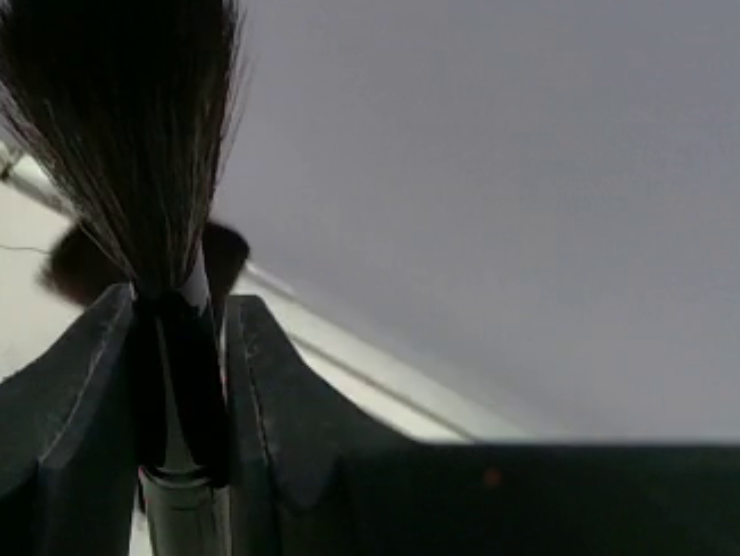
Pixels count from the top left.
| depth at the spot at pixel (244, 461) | 3.1 inches |
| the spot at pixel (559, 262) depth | 17.8 inches |
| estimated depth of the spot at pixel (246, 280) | 21.3 inches |
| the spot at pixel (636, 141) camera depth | 15.2 inches |
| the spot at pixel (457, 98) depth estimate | 15.8 inches |
